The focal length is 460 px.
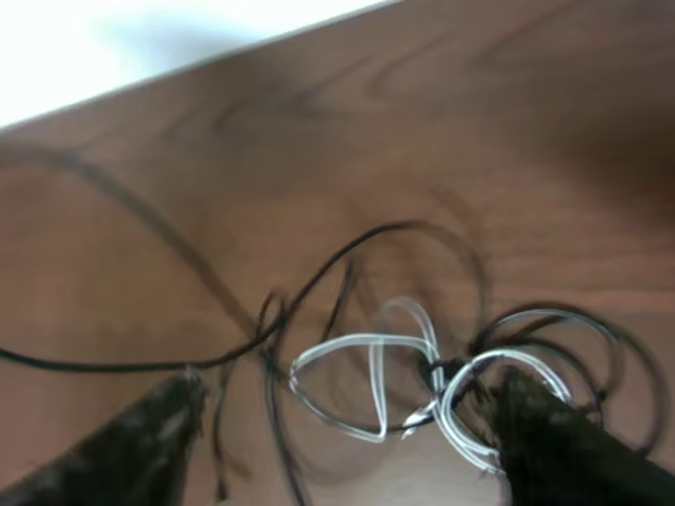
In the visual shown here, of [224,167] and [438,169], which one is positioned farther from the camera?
[224,167]

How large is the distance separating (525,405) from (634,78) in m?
0.40

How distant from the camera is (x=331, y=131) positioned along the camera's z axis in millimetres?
487

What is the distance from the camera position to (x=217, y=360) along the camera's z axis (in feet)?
1.55

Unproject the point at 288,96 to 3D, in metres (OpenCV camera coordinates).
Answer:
(-0.056, -0.181, 0.525)

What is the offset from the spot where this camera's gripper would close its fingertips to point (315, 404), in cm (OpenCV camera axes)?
(-1.9, 10.3, 31.9)

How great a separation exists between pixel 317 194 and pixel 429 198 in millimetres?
119

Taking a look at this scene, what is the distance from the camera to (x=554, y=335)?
1.144 feet

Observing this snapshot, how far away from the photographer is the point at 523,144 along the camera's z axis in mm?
397

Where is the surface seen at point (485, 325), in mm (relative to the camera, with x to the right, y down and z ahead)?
(121, 59, 372)

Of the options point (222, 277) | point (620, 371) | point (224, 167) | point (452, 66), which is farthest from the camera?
point (224, 167)

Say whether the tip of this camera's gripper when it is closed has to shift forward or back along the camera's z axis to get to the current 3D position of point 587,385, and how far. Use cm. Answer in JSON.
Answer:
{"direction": "forward", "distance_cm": 23.7}

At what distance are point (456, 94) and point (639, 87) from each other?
5.86 inches

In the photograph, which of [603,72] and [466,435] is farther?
[603,72]

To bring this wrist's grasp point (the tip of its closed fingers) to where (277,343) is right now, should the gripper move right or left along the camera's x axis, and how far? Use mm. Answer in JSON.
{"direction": "left", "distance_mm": 57}

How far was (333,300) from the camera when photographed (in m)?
0.43

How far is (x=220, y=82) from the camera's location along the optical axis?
1.904ft

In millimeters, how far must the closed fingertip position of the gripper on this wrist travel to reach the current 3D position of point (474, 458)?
302

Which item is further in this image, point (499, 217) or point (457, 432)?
point (499, 217)

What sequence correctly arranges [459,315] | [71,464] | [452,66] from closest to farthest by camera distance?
1. [71,464]
2. [459,315]
3. [452,66]

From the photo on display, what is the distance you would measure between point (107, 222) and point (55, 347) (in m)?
0.17

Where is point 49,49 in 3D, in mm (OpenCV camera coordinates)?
(-378, -267, 589)

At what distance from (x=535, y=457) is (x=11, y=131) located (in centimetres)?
94.1

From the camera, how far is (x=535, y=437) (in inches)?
3.08

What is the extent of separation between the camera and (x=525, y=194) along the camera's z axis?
38.6 centimetres

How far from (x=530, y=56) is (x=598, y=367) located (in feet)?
0.91

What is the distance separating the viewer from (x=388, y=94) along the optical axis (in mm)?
468
